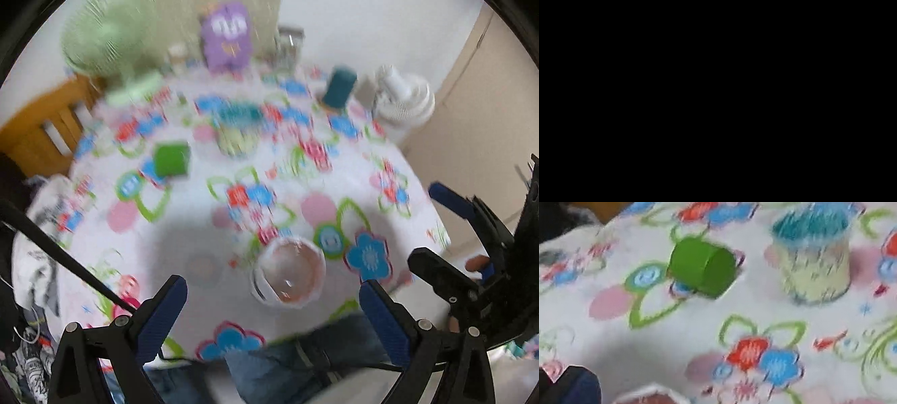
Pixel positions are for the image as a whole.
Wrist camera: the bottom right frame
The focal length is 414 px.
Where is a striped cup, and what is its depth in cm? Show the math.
Pixel: (811, 257)
Endpoints: (775, 248), (850, 253)
Span in pixels = sqrt((850 - 775)^2 + (253 - 248)^2) = 75 px
Actual span ≈ 6.5 cm
Depth = focal length * actual span / span in pixels = 414 * 6.5 / 75 = 35.9 cm
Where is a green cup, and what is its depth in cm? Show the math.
Pixel: (700, 264)
Endpoints: (671, 255), (734, 279)
Span in pixels = sqrt((734 - 671)^2 + (279 - 255)^2) = 67 px
Actual span ≈ 6.8 cm
Depth = focal length * actual span / span in pixels = 414 * 6.8 / 67 = 42.0 cm
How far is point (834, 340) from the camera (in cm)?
33.8
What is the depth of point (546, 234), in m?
1.021
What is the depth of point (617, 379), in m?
0.334
